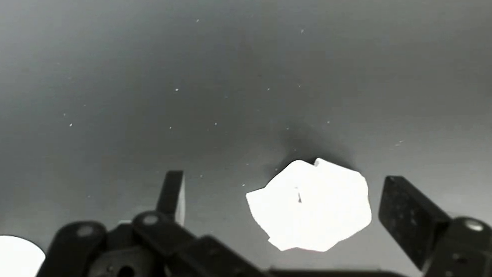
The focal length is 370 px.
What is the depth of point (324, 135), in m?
0.444
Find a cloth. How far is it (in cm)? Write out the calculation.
Pixel: (313, 208)
Edge pixels: (266, 233), (361, 175)
Size in the image = sqrt((361 - 266)^2 + (233 - 175)^2) = 111 px
True size ≈ 14.6 cm
Depth = focal length * true size / size in the image = 370 * 14.6 / 111 = 48.7 cm
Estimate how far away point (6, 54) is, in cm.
35.5
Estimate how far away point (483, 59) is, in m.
0.426
